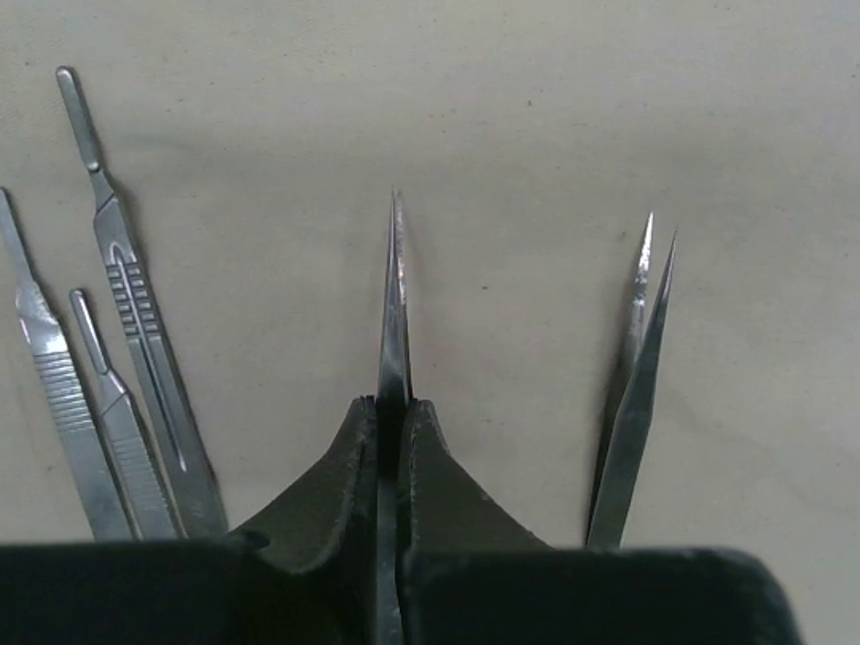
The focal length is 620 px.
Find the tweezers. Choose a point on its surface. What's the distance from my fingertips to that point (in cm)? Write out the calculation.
Where the fingertips would meet: pixel (399, 410), depth ≈ 14.8 cm
Tweezers: pixel (634, 378), depth ≈ 17.0 cm
Forward = object depth - fingertip depth = 17.0 - 14.8 = 2.2 cm
Right of the fingertips ≈ 6.3 cm
Down from the fingertips ≈ -0.5 cm
Total distance = √(forward² + right² + down²) = √(2.2² + 6.3² + (-0.5)²) = 6.7 cm
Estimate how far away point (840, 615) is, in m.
0.20
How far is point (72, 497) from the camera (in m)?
0.17
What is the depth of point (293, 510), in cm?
8.4
